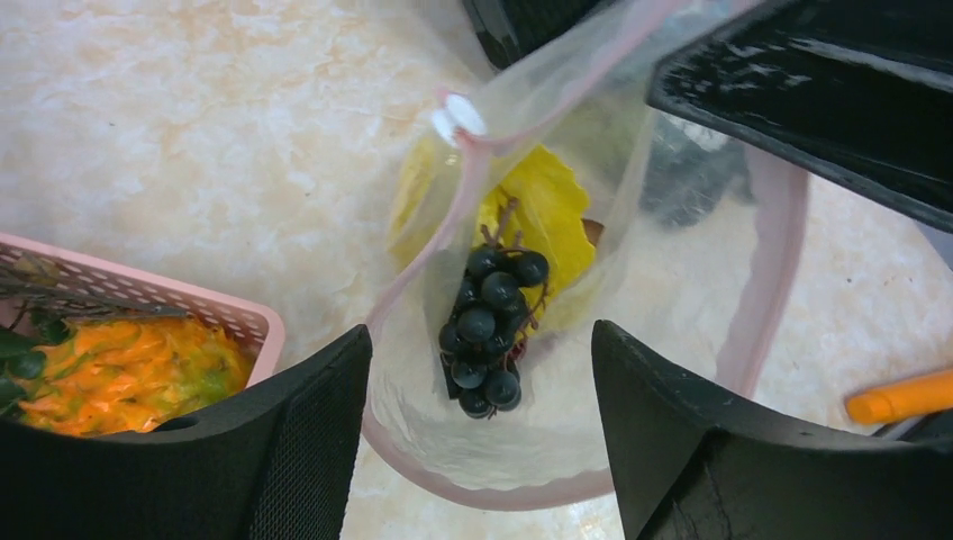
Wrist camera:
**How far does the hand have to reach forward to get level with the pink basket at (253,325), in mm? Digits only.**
90

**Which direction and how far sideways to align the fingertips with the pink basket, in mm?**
left by 147

